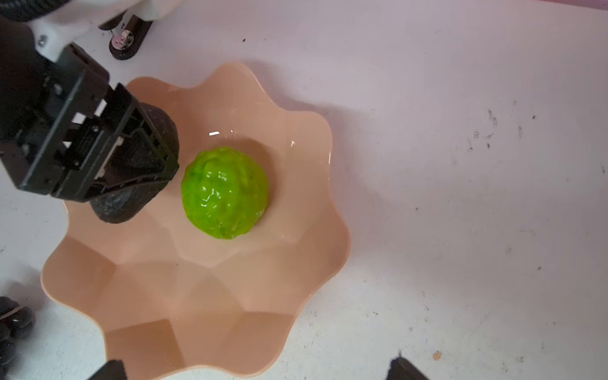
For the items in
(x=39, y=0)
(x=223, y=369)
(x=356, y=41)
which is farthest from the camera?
(x=356, y=41)

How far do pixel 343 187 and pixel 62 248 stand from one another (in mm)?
259

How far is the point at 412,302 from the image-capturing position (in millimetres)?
269

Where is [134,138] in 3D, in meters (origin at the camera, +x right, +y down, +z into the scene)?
(-0.116, -0.033, 0.183)

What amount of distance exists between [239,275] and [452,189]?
0.717ft

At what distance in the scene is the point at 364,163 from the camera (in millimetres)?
311

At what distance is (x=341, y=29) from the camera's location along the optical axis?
0.37 m

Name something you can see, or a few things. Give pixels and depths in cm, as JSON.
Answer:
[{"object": "dark avocado", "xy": [119, 208], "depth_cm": 20.5}, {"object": "lime-green ball", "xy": [226, 192], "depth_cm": 21.5}]

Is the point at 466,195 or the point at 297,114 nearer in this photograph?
the point at 297,114

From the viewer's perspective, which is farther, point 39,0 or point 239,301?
point 239,301

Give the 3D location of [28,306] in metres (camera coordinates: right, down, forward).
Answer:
(-0.279, 0.110, 0.245)

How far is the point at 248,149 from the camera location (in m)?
0.29

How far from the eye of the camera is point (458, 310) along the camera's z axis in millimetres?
270

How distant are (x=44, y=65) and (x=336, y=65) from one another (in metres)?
0.28

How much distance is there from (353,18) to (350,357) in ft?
1.14

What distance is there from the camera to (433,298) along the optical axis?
27.1cm

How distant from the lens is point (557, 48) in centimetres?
36.3

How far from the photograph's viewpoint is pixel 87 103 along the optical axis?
5.00 inches
